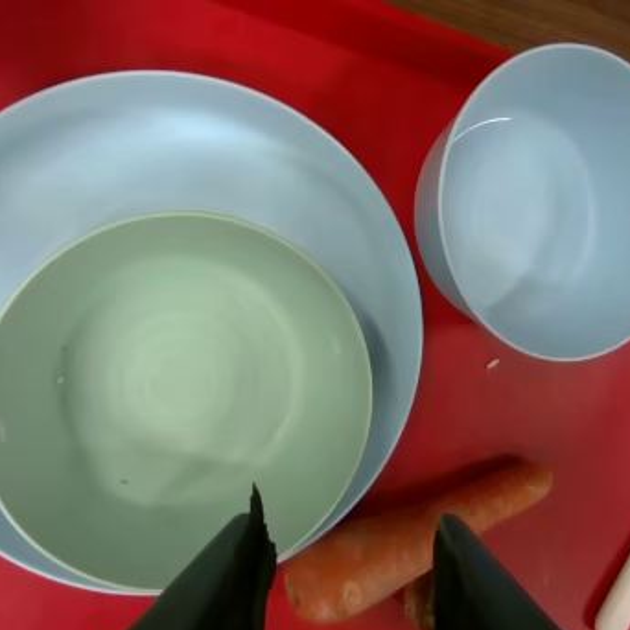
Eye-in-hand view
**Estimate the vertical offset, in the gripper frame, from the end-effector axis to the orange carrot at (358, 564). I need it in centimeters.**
10.8 centimeters down.

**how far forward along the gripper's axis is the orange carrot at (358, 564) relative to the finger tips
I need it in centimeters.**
9.6 centimeters forward.

